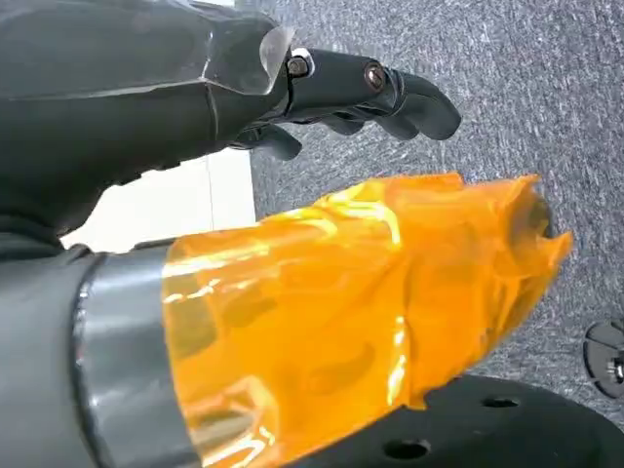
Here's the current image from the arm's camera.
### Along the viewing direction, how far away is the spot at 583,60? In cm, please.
45.2 centimetres

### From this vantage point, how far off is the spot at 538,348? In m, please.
0.496 metres

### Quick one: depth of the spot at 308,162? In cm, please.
86.3 centimetres

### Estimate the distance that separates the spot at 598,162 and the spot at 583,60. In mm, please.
121 millimetres

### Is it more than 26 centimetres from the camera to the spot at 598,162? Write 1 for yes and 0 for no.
1

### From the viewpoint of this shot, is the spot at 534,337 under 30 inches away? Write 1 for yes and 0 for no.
1

